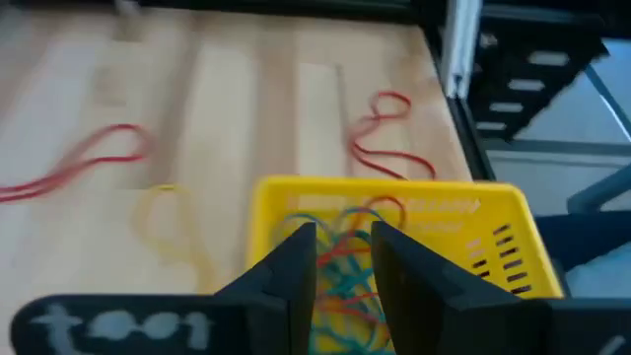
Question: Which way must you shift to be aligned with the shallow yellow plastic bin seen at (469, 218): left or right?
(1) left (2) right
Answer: (2) right

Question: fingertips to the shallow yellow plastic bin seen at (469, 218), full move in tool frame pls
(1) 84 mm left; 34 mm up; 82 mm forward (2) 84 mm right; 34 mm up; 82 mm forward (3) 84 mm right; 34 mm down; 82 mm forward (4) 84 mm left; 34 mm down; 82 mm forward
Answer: (3) 84 mm right; 34 mm down; 82 mm forward

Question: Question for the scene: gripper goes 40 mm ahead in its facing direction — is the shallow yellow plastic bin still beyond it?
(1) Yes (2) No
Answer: (1) Yes

